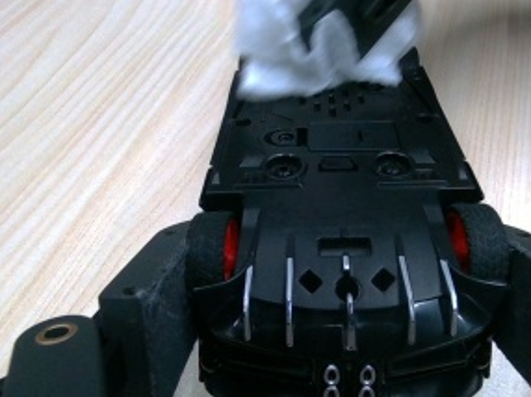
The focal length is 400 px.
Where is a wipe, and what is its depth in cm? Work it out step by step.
Position in the image: (288, 69)
Edge pixels: (236, 48), (409, 48)
Size in the image = 409 − 236 = 173 px
Actual size ≈ 5.2 cm
Distance = focal length × actual size / size in the image = 400 × 5.2 / 173 = 12.0 cm
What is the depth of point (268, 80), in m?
0.111
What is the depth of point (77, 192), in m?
0.152
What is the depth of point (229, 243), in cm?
7.9
